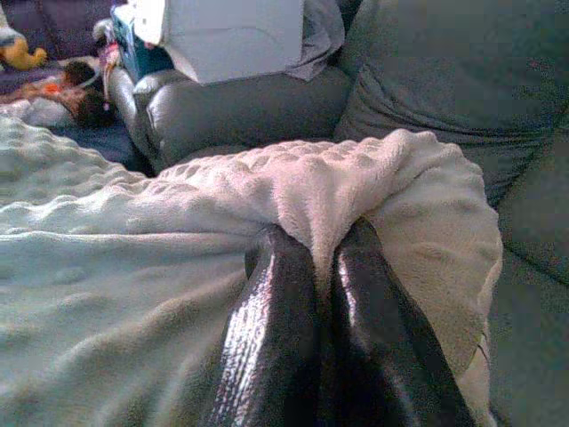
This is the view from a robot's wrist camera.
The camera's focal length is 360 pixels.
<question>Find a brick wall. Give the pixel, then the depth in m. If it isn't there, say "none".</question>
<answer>none</answer>
